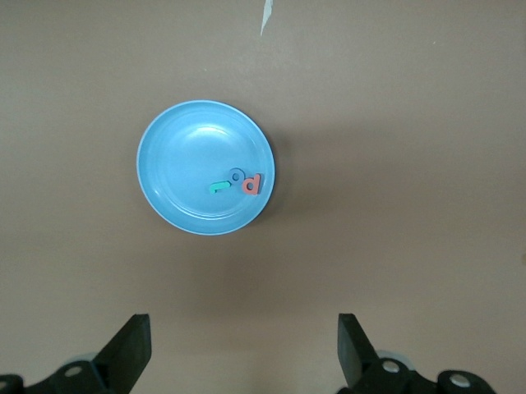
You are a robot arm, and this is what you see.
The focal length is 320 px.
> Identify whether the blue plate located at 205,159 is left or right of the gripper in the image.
left
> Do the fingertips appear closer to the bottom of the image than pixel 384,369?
nope
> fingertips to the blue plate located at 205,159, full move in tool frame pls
79 millimeters to the left, 95 millimeters up, 317 millimeters forward
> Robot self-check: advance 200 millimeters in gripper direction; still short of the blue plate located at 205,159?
yep
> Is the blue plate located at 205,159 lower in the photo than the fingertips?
nope
